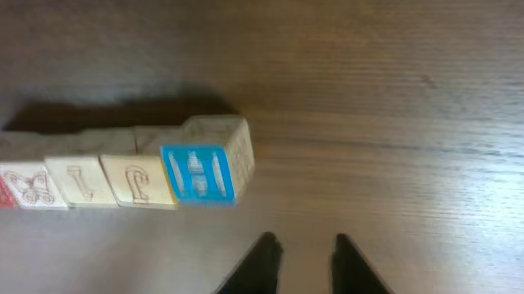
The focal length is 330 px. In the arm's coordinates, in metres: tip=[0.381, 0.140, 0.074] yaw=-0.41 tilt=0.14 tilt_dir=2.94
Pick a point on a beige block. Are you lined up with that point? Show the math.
Beige block: pixel (136, 175)
Going straight down, the gripper lands at: (325, 127)
Offset right in the picture ≈ -0.091 m
Offset up in the picture ≈ -0.019 m
Picture right, in the arm's axes = (cos(yaw), sin(yaw)) = (cos(-0.41), sin(-0.41)) = (0.917, -0.399)
Picture up, in the arm's axes = (-sin(yaw), cos(yaw)) = (0.399, 0.917)
Move = offset right × picture right + offset up × picture up = -0.091 × (0.917, -0.399) + (-0.019) × (0.399, 0.917) = (-0.091, 0.019) m
New position = tip + move = (0.381, 0.140) + (-0.091, 0.019) = (0.290, 0.159) m
Distance to move = √((-0.091)² + 0.019²) = 0.093 m
Lined up (within 0.02 m)? 0.093 ≥ 0.02, so no
